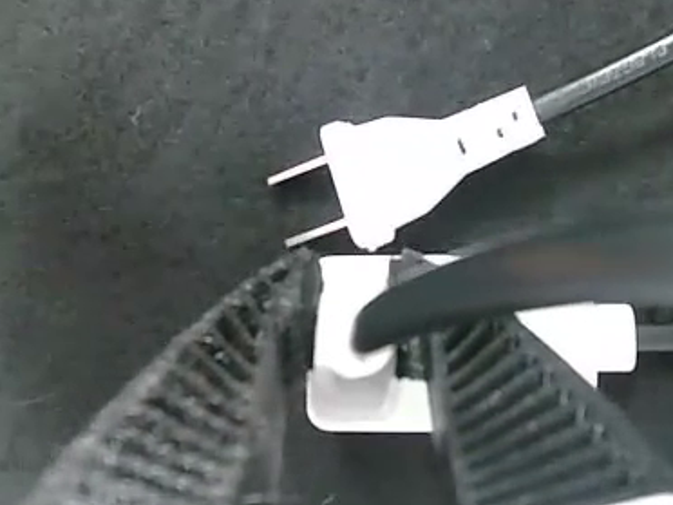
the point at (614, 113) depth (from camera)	148 millimeters
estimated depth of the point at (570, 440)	91 millimeters
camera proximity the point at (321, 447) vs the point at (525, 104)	the point at (525, 104)
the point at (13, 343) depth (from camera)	172 millimeters
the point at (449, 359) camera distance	109 millimeters
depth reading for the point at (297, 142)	161 millimeters
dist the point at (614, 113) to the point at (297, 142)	61 millimeters
